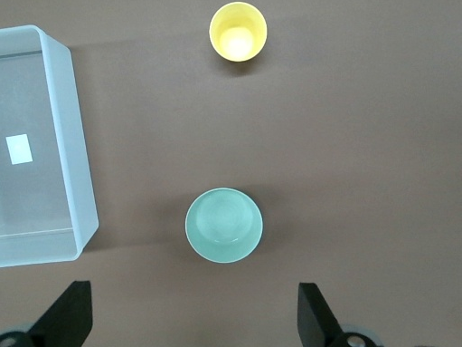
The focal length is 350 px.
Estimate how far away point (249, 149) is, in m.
0.571
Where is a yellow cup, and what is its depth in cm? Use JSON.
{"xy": [239, 31], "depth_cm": 53.9}
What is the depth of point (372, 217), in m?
0.582
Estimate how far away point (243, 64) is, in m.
0.552
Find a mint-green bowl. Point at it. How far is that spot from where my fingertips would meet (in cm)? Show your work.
Where the fingertips would meet: at (196, 288), depth ≈ 16.4 cm
Mint-green bowl: at (223, 224), depth ≈ 58.6 cm
Forward = object depth - fingertip depth = 58.6 - 16.4 = 42.2 cm
Right of the fingertips ≈ 1.8 cm
Down from the fingertips ≈ 5.3 cm
Distance = sqrt(forward^2 + right^2 + down^2) = sqrt(42.2^2 + 1.8^2 + 5.3^2) = 42.6 cm
